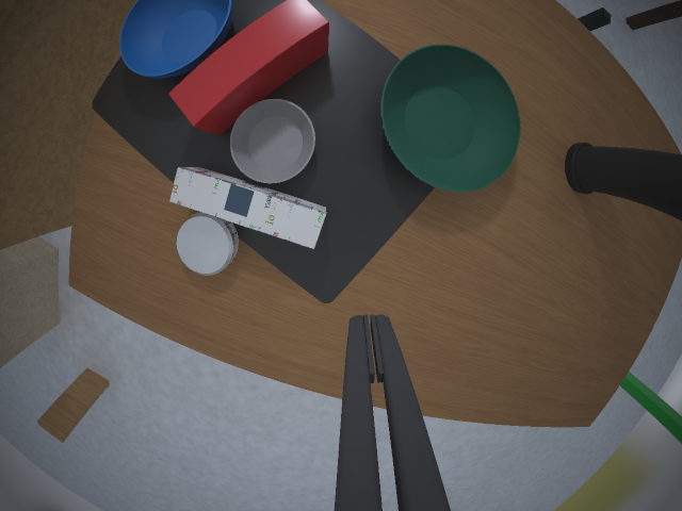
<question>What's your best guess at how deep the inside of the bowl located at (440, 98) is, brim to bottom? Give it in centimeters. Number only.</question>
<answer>6</answer>
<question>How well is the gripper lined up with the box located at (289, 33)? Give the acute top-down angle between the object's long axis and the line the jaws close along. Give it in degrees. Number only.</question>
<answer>37</answer>
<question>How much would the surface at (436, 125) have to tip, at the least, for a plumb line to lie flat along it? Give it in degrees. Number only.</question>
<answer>90</answer>
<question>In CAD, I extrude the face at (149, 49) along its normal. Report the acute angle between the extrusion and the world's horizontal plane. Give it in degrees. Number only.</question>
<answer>47</answer>
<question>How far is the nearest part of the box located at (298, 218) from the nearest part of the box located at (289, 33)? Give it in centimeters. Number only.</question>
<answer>5</answer>
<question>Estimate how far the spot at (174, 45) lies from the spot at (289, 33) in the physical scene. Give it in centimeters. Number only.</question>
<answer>21</answer>
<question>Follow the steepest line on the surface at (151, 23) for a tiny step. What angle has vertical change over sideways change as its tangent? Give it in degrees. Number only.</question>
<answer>48</answer>
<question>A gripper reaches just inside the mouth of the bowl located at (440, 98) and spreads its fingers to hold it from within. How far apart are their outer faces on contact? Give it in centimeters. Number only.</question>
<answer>19</answer>
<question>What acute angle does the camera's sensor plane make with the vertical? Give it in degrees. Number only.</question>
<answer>74</answer>
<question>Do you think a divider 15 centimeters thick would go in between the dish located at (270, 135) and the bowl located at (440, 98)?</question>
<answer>no</answer>
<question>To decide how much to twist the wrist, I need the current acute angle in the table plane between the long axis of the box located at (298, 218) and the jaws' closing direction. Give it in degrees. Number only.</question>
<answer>21</answer>
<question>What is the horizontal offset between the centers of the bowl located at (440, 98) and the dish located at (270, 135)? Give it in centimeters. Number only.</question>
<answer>22</answer>
